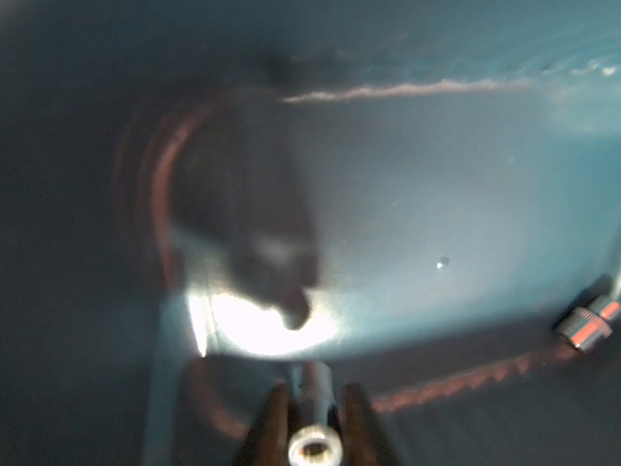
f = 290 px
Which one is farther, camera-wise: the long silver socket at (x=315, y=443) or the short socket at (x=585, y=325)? The short socket
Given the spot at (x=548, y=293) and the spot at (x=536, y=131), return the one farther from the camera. The spot at (x=548, y=293)
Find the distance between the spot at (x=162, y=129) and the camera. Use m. ~0.09 meters
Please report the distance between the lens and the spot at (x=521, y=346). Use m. ~0.16 meters
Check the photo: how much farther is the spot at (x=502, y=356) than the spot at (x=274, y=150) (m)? ~0.06 meters
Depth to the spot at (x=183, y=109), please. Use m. ~0.09 meters
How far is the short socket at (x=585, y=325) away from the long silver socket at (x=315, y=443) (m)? ~0.15 meters
